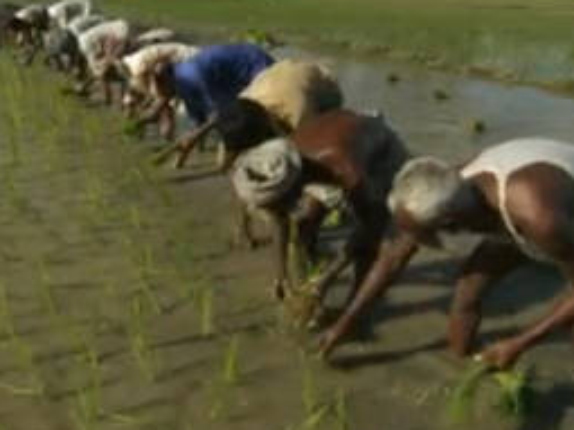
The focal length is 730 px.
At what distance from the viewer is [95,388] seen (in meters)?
3.40

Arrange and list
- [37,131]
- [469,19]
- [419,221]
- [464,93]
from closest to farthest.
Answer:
1. [419,221]
2. [37,131]
3. [464,93]
4. [469,19]

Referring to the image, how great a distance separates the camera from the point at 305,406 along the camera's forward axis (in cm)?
346

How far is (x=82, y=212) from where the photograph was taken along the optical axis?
5.60 m

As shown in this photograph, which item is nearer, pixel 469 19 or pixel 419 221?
pixel 419 221

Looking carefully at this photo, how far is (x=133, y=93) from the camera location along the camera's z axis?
26.1 feet

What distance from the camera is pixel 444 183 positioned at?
2906mm

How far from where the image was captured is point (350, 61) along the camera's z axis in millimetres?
14800

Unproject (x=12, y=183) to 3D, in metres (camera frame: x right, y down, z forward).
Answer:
(-2.40, -0.27, 6.14)

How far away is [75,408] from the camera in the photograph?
3.24 metres

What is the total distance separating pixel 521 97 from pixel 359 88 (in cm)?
230

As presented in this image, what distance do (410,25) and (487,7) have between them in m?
13.4

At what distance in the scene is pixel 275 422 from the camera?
3325 millimetres

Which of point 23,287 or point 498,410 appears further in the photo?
point 23,287

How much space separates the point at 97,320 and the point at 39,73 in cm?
927

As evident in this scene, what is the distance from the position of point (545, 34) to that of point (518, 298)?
17.7 m

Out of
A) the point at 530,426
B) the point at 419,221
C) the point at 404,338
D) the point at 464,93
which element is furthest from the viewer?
the point at 464,93

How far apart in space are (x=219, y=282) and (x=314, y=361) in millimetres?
1033

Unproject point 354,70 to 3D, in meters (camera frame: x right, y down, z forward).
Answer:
(1.18, -2.64, 13.61)

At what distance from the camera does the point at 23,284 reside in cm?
435

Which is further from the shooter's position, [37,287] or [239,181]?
[37,287]

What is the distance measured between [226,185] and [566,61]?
1049 cm

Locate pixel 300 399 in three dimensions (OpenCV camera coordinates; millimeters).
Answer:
(48, 857, 3516)
